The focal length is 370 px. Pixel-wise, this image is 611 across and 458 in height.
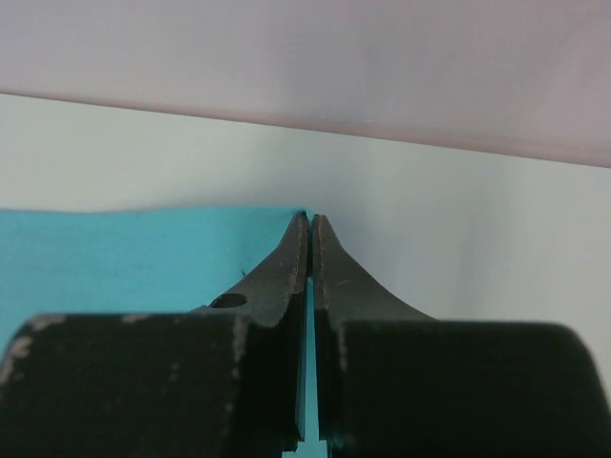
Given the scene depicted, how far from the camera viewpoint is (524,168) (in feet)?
0.751

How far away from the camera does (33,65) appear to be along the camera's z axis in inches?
8.73

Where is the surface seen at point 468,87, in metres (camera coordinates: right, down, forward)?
(0.082, -0.073, 0.193)

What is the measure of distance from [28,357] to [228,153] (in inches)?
8.85

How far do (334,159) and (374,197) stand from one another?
0.036 metres

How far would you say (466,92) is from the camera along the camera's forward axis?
0.197 m

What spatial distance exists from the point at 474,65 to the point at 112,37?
18.5 centimetres

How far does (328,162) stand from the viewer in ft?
0.814

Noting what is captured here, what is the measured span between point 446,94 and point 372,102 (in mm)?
40

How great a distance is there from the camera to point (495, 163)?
23.1 centimetres

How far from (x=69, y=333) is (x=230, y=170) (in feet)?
0.734

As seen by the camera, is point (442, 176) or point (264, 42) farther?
point (442, 176)

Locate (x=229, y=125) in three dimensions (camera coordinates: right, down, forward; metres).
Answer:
(-0.053, -0.068, 0.247)

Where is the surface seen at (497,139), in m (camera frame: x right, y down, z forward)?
(0.114, -0.053, 0.225)

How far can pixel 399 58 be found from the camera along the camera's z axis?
183 mm

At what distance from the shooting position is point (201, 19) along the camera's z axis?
0.177 meters

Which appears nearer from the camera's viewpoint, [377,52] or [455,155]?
[377,52]

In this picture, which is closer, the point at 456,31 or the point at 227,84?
the point at 456,31

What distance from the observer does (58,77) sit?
0.748 ft

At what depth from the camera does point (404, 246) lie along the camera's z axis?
24.5cm

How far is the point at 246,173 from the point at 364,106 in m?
0.091
